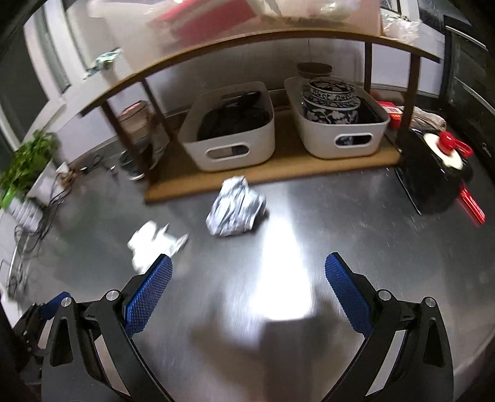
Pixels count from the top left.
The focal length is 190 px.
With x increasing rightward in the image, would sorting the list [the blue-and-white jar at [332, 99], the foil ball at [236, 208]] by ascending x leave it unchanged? no
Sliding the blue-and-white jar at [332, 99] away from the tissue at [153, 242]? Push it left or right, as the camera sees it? right
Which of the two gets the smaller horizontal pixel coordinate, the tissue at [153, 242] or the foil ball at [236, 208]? the tissue
